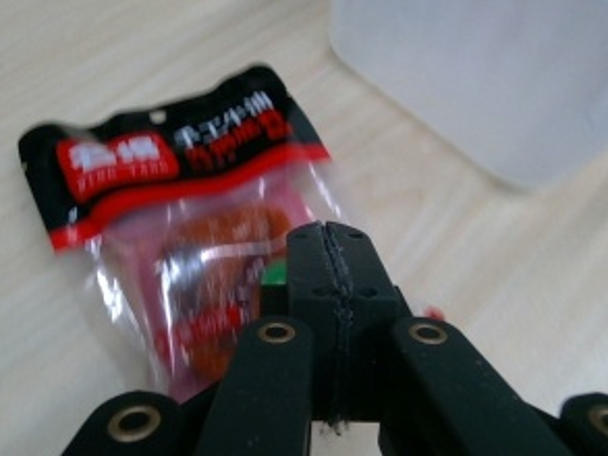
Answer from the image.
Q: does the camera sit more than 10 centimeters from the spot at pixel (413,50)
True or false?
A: True
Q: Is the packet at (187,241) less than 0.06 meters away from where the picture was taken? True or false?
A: False
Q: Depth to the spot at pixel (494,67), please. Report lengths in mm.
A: Depth: 160 millimeters.
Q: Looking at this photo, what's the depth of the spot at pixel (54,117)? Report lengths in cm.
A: Maybe 20 centimeters.
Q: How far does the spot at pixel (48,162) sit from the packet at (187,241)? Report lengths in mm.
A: About 65 millimeters apart.
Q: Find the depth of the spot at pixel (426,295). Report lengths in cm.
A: That's 18 centimeters.
